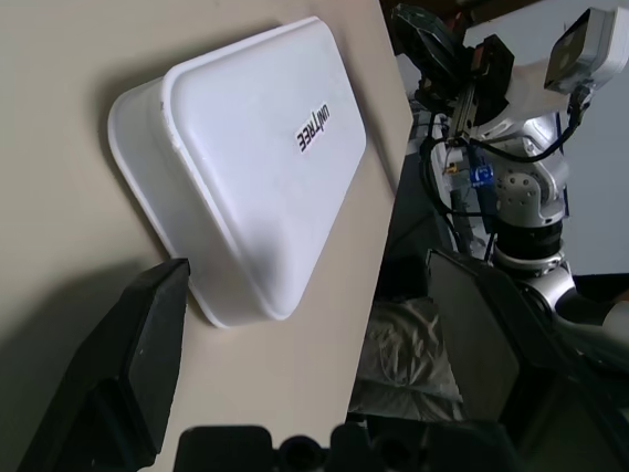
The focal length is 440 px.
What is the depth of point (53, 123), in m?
0.125
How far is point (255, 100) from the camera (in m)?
0.169
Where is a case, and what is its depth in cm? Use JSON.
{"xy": [244, 174], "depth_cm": 15.1}
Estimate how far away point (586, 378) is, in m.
0.072
